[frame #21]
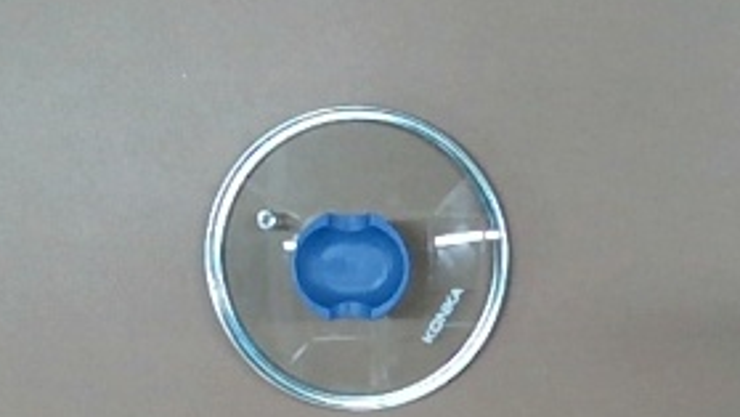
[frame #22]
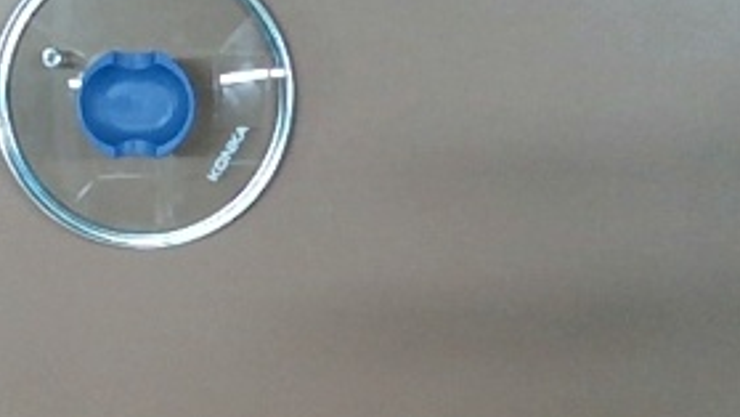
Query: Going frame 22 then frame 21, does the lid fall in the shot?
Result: yes
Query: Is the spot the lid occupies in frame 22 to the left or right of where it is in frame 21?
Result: left
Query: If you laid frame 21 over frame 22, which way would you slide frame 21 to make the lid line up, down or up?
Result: up
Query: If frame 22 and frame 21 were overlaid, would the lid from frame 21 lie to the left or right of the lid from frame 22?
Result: right
